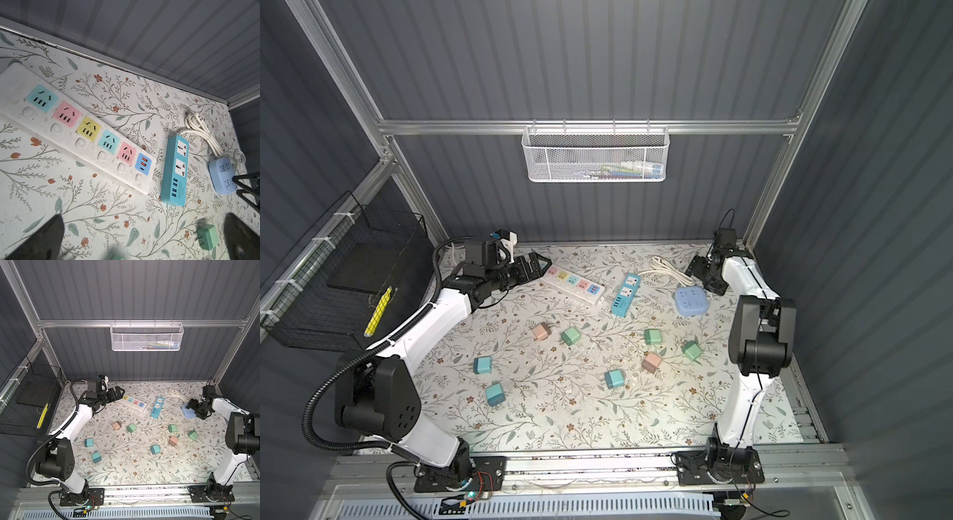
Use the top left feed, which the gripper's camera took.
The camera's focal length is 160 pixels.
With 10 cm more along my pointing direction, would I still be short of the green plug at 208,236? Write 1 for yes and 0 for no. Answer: 1
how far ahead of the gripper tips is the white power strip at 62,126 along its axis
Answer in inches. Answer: The white power strip at 62,126 is 7.0 in ahead.
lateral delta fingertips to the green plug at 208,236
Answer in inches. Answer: Close to 6.1 in to the right.
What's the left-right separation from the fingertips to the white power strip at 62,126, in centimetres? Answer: About 12.8 cm to the left, I think.
